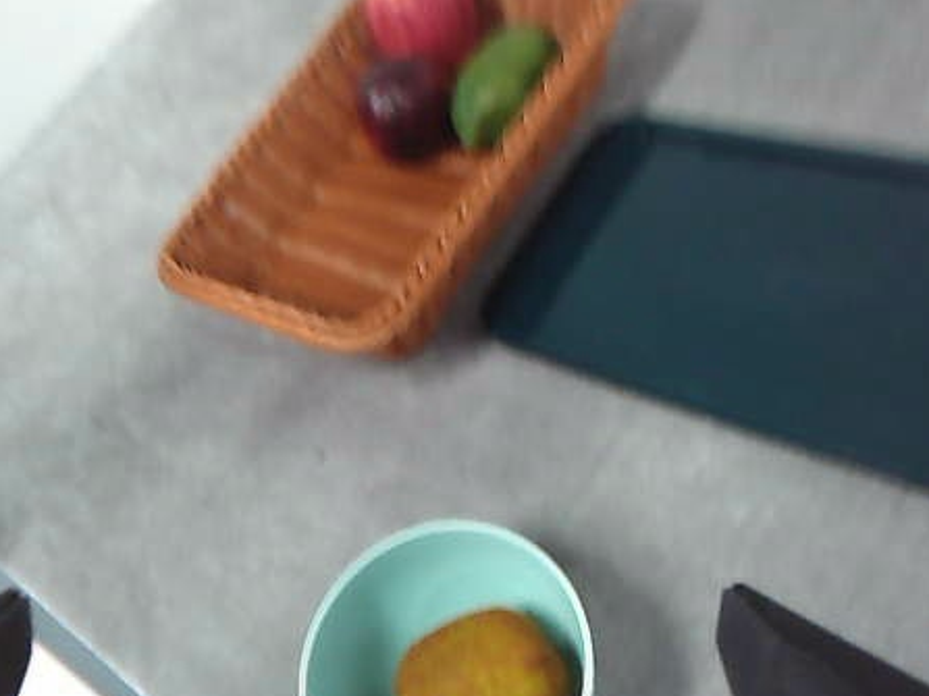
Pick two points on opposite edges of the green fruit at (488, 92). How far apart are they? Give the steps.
Physical size ≈ 7.2 cm
Endpoints: (459, 136), (533, 25)
Size in pixels = √((533 - 459)² + (136 - 25)²) = 133 px
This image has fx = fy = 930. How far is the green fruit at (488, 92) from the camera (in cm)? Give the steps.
Distance = focal length · physical size / size in pixels = 930 · 7.2 / 133 = 50.3 cm
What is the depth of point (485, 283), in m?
0.52
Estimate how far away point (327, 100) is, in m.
0.60
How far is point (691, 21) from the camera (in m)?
0.56
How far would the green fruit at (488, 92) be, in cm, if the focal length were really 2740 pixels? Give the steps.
Distance = focal length · physical size / size in pixels = 2740 · 7.2 / 133 = 148.3 cm
